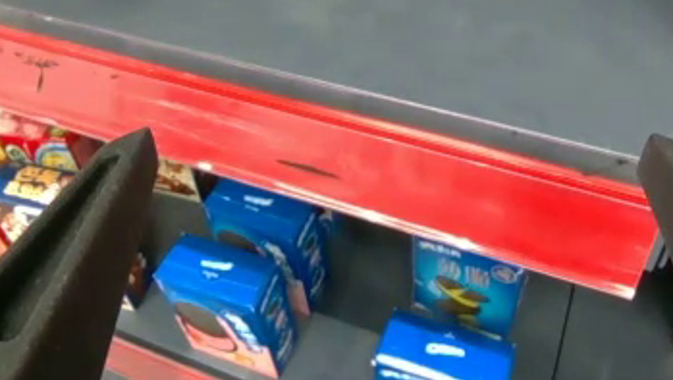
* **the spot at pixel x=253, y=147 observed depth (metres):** 0.260
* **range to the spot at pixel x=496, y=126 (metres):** 0.224
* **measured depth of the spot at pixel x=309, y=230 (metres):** 0.571
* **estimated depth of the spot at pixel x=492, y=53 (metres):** 0.248
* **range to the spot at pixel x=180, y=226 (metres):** 0.680
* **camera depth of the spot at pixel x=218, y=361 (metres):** 0.617
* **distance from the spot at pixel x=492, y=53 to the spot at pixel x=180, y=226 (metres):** 0.498
